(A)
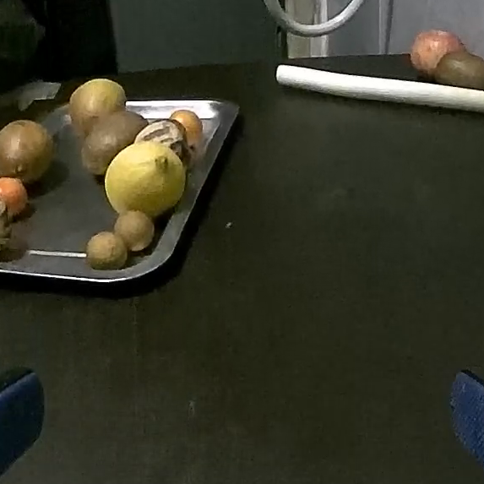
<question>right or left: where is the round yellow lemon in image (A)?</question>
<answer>left</answer>
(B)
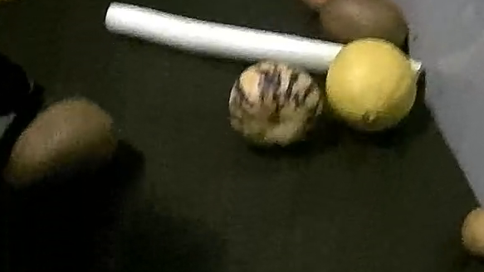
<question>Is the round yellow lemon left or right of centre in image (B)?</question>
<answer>right</answer>
